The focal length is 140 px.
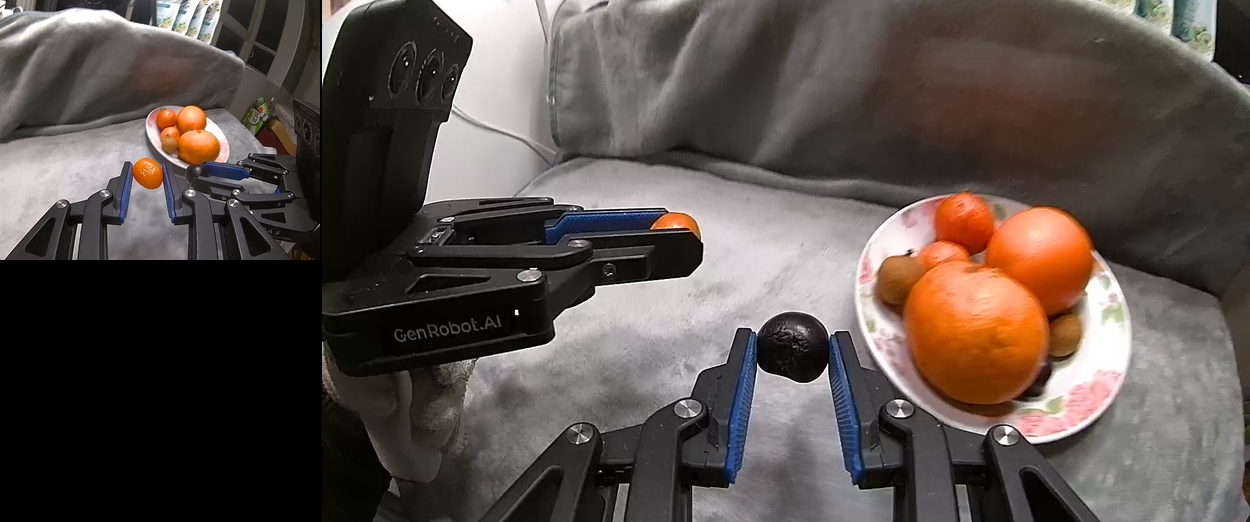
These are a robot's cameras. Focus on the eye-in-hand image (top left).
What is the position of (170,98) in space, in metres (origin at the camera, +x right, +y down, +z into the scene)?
(0.025, -0.074, 0.339)

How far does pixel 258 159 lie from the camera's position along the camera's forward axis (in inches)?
5.94

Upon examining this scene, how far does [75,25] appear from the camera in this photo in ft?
0.45

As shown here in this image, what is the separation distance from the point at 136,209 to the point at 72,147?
0.470 ft

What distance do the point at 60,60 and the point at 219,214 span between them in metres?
0.24

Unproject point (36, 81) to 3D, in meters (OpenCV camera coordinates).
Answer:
(-0.174, -0.069, 0.139)

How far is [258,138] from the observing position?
703 mm

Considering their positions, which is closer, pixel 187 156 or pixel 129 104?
pixel 187 156

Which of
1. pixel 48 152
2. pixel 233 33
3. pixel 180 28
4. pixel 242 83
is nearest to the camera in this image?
pixel 48 152

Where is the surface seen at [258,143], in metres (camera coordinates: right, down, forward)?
(0.309, 0.043, 0.375)

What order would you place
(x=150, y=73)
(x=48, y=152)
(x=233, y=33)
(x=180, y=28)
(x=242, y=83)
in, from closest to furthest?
(x=48, y=152) < (x=150, y=73) < (x=180, y=28) < (x=242, y=83) < (x=233, y=33)

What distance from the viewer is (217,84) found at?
38.5 centimetres

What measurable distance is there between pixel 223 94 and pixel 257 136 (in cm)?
48.3

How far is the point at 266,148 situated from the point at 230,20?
143.7 cm

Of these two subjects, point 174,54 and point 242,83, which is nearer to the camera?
point 174,54

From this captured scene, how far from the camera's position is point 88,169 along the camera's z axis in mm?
188

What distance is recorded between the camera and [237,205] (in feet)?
0.21

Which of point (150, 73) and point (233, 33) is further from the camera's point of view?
point (233, 33)

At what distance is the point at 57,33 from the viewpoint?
0.408 ft

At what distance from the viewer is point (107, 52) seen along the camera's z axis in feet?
0.62

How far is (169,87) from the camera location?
30.8cm

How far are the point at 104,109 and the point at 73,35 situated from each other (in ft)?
0.49

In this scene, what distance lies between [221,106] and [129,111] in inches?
13.40
